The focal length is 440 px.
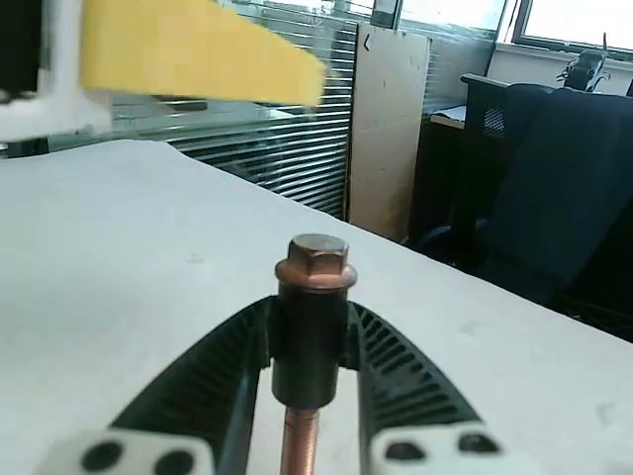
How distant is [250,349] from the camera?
10.8 cm

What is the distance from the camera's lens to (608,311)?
592mm

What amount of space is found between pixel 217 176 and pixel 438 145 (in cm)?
111.3

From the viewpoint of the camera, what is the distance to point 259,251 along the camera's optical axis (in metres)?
0.462

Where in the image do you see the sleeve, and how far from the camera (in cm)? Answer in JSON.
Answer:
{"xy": [312, 328], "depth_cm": 12.3}

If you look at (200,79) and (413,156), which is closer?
(200,79)

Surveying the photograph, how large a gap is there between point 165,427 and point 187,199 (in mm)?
501

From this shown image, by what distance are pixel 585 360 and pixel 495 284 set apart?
14.3 cm

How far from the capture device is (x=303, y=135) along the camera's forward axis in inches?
42.91

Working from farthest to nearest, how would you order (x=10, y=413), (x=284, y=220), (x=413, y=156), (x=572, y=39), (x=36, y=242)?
(x=572, y=39) → (x=413, y=156) → (x=284, y=220) → (x=36, y=242) → (x=10, y=413)

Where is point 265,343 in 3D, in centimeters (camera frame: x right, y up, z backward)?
(-1.6, -2.9, -12.0)

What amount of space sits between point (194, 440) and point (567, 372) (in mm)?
363

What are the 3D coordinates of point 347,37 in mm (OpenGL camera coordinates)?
(56, 513, -1145)

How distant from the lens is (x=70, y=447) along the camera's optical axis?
72 mm

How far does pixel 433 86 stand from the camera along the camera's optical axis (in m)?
1.532

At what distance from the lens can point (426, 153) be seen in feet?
5.038

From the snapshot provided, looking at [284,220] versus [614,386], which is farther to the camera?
[284,220]

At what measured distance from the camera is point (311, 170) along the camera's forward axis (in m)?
1.147
